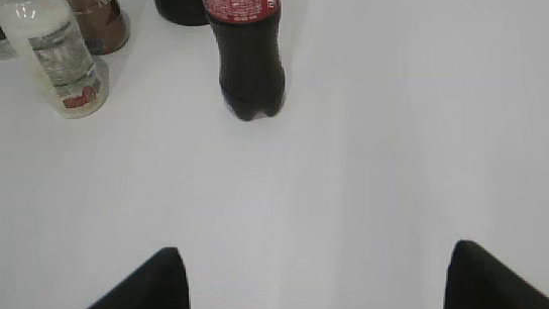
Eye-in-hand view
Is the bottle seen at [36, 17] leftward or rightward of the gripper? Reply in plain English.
In the photo, the bottle seen at [36, 17] is found to the left of the gripper.
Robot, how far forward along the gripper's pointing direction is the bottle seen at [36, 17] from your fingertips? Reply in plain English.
To be level with the bottle seen at [36, 17], the gripper must still advance 29.3 cm.
